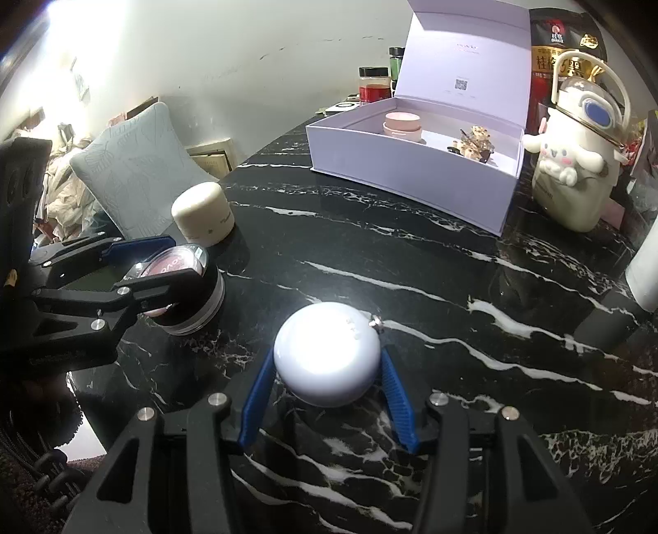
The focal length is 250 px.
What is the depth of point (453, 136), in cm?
32.0
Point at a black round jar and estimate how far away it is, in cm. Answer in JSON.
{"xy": [198, 304], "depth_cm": 15.2}
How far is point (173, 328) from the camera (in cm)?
15.1
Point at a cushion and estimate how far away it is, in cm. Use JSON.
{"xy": [136, 177], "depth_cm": 59.4}
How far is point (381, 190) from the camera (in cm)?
24.0
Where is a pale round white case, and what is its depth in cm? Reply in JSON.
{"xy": [327, 357], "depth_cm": 9.3}
